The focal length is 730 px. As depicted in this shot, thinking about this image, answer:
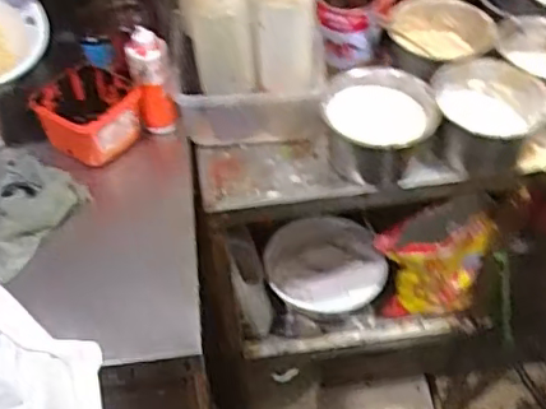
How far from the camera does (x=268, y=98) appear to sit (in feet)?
3.23

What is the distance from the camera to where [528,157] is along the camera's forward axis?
39.68 inches

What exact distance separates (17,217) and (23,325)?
599mm

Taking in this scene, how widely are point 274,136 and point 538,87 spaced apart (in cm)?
37.7

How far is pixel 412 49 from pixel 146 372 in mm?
638

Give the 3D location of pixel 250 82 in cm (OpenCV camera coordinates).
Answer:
(-3.1, -17.1, 102.9)

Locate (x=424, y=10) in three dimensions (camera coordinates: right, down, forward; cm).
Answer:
(23.5, -30.2, 113.5)

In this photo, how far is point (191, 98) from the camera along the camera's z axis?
99.1 centimetres

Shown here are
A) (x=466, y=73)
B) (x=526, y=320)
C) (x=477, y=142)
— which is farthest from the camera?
(x=526, y=320)

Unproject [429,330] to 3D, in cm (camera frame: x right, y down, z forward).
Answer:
(27.8, 22.5, 129.3)

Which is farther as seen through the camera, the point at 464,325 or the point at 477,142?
the point at 464,325

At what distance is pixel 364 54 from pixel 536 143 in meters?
0.29

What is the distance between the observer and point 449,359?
5.384ft

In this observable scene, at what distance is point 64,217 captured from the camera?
95.7cm

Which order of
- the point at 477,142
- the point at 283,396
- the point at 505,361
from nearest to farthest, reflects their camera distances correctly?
the point at 477,142
the point at 283,396
the point at 505,361

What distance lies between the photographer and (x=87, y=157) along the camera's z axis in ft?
3.35

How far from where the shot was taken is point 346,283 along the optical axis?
4.161 feet

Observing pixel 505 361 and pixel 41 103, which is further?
pixel 505 361

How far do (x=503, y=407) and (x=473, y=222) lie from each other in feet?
2.10

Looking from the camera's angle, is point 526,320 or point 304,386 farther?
point 304,386

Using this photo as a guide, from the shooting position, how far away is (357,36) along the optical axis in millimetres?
1105

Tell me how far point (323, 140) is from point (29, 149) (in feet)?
1.36

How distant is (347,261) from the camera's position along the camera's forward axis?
52.30 inches
